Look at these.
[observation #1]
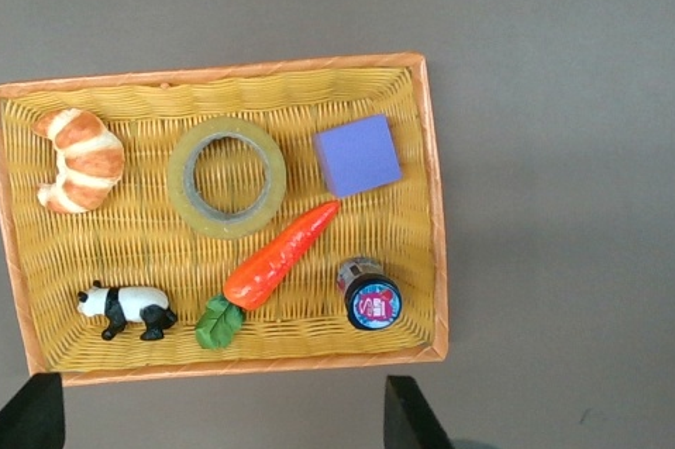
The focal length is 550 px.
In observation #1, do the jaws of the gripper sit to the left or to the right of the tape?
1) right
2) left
1
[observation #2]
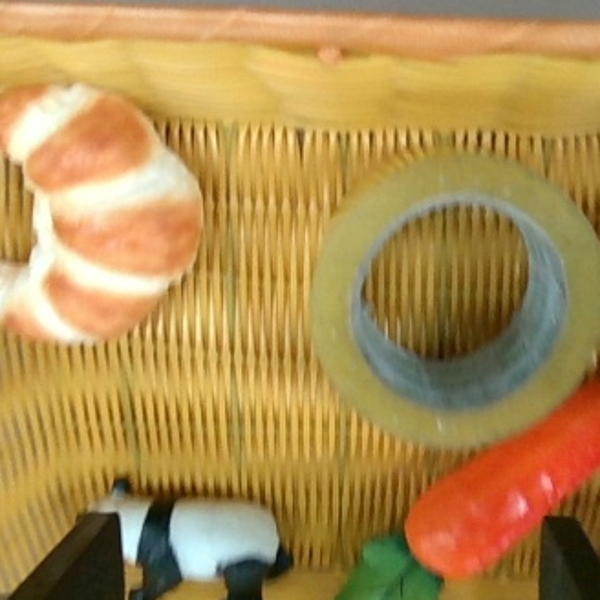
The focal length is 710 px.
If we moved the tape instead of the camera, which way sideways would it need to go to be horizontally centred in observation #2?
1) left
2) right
1
